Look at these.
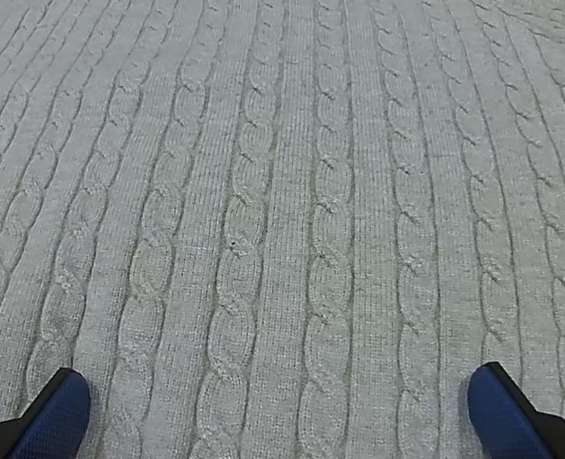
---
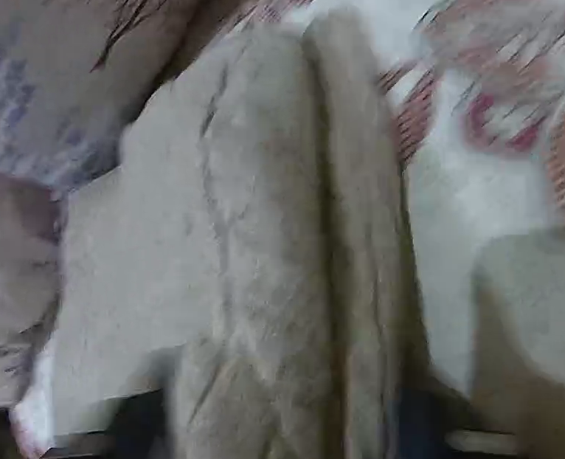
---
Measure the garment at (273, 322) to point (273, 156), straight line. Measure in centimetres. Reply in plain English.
Approximately 4.3 cm.
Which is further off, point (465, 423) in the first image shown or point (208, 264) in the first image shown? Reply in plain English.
Point (208, 264) in the first image shown is the more distant one.
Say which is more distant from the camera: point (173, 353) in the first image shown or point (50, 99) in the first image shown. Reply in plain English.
Point (50, 99) in the first image shown, I'd say.
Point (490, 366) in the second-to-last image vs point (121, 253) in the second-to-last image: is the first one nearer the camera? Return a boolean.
true
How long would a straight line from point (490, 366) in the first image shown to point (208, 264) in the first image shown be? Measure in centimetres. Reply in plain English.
Just about 8.0 cm.
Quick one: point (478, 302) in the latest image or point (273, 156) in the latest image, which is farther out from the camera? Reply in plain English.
Point (273, 156) in the latest image is further away.
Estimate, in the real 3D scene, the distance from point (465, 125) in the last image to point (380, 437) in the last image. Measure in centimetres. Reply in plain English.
I get 7.5 cm.
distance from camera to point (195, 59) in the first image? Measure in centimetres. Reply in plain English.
Close to 18.0 cm.
